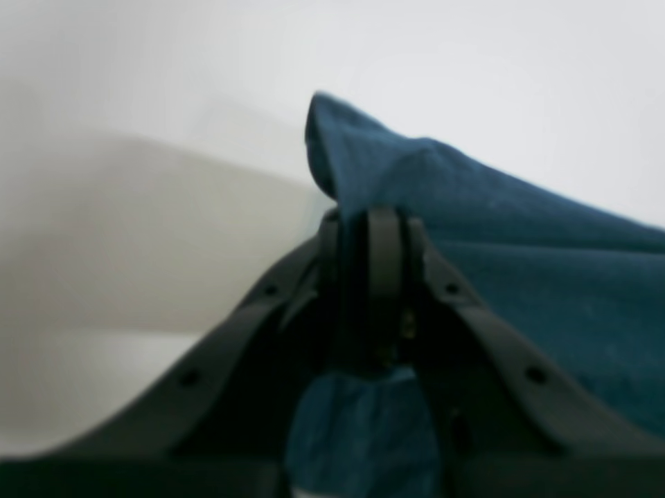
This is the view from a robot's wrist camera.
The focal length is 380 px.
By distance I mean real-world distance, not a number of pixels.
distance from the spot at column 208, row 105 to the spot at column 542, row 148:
0.17 m
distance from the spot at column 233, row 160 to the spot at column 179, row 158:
0.03 m
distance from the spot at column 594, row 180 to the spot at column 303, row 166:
0.15 m
